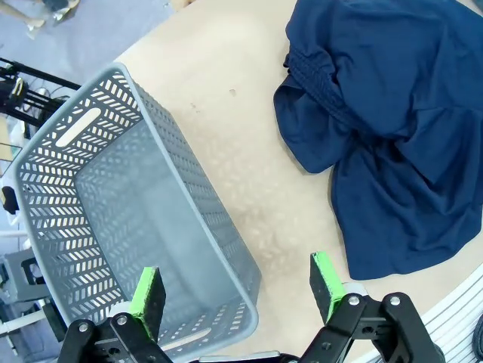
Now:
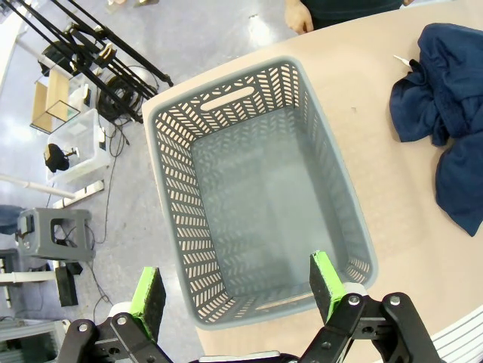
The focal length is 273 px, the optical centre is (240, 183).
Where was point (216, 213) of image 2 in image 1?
[110, 248]
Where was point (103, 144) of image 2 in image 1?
hidden
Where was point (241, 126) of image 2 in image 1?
[114, 146]
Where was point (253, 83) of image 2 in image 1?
[93, 104]
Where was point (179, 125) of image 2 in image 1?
[49, 167]
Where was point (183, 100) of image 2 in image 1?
[34, 146]
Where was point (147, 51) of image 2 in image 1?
[72, 68]
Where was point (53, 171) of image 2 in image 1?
[13, 213]
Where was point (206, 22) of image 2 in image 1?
[122, 23]
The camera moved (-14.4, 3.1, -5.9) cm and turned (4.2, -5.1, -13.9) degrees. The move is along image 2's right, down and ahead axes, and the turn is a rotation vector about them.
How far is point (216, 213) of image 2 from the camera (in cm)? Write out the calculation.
Same point in image 1: (110, 248)
Lens distortion: too large to triangulate
Depth ≈ 44.2 cm
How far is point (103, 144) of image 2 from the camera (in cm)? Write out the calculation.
Same point in image 1: hidden, so can't triangulate
Depth ≈ 157.6 cm
